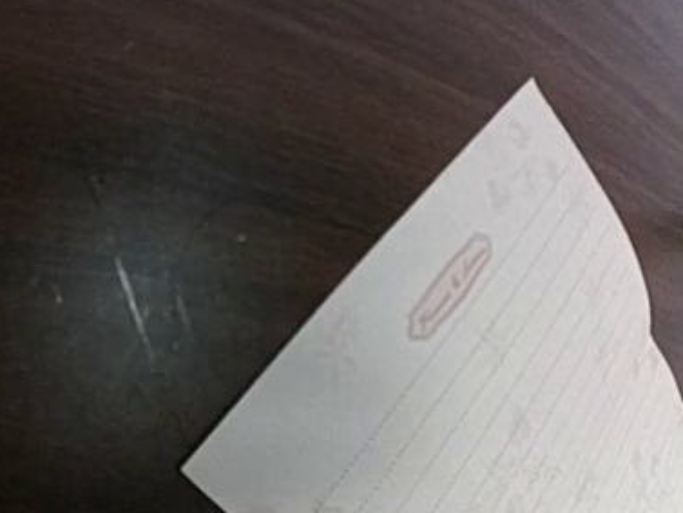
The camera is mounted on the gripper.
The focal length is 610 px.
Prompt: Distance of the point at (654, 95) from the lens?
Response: 0.221 meters

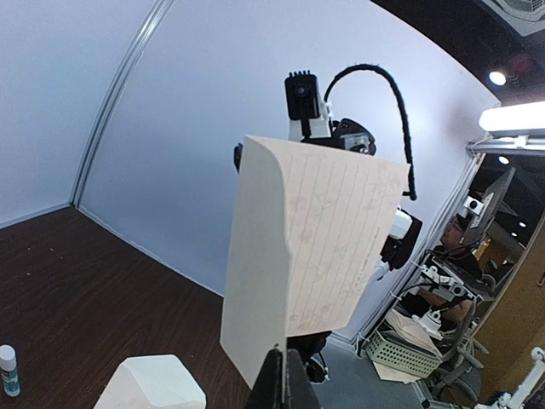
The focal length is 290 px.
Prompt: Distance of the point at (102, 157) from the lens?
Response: 0.747 meters

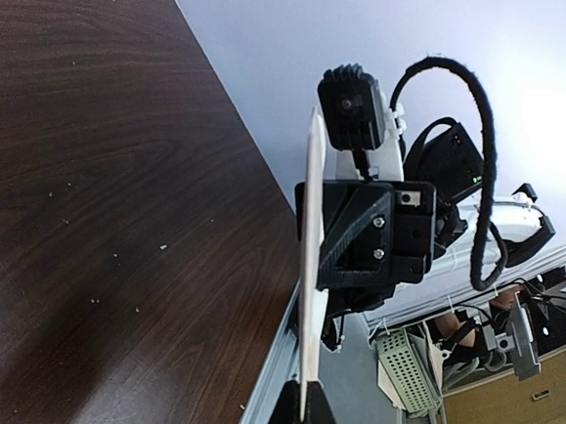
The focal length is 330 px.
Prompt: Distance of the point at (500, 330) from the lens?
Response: 0.697 meters

